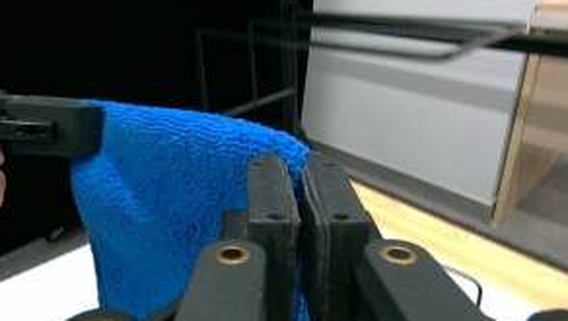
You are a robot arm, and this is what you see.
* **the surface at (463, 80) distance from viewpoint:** 142.0 cm
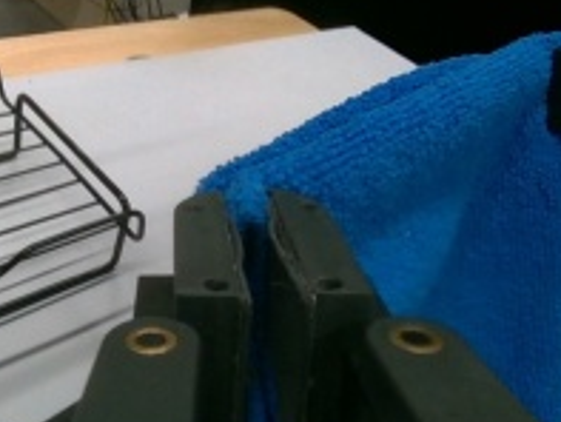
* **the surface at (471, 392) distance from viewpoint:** 6.4 cm
